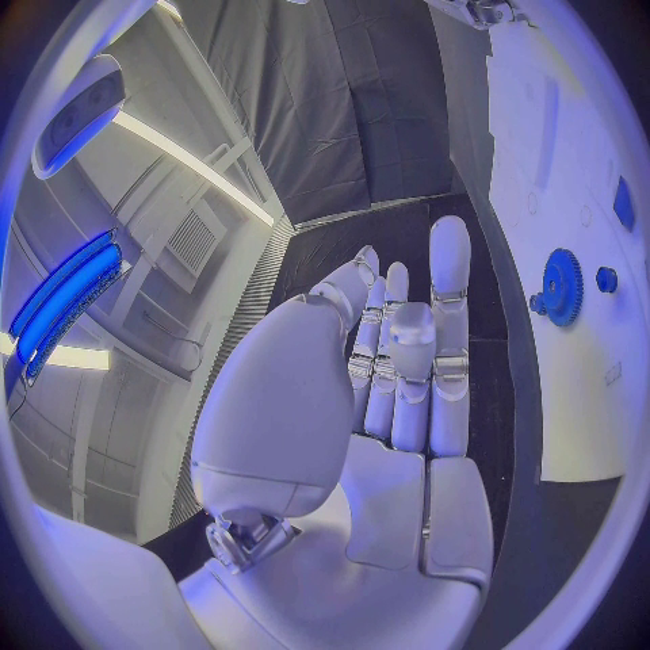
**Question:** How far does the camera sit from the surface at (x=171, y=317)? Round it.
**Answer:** 5 feet

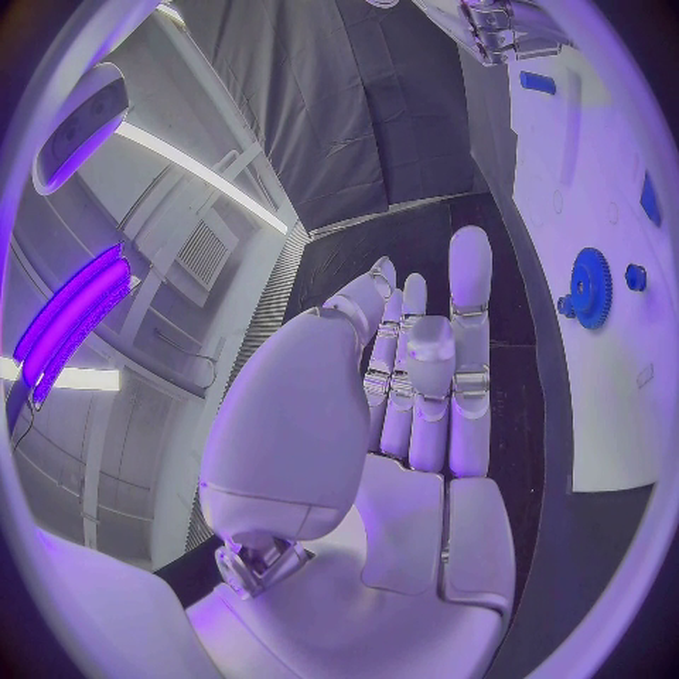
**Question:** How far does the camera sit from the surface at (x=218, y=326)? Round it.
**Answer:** 6 feet

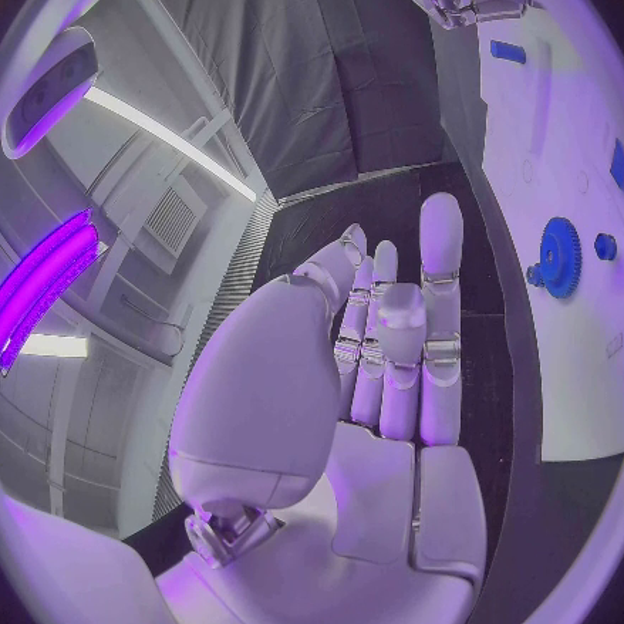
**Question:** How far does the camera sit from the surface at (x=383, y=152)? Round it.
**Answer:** 3 feet

